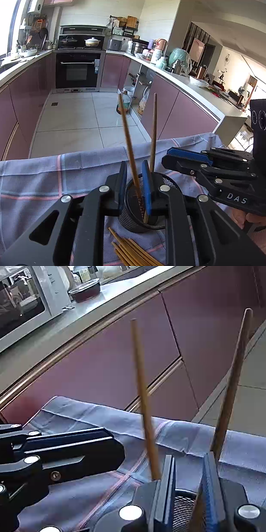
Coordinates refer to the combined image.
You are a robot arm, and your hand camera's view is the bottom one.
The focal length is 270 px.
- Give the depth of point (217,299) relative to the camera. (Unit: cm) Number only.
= 130.3
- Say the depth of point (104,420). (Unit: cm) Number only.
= 42.4
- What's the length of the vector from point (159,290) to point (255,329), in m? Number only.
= 1.128
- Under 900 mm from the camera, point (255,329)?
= no
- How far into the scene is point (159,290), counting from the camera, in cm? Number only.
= 97.2
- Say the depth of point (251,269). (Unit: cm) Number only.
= 159.1
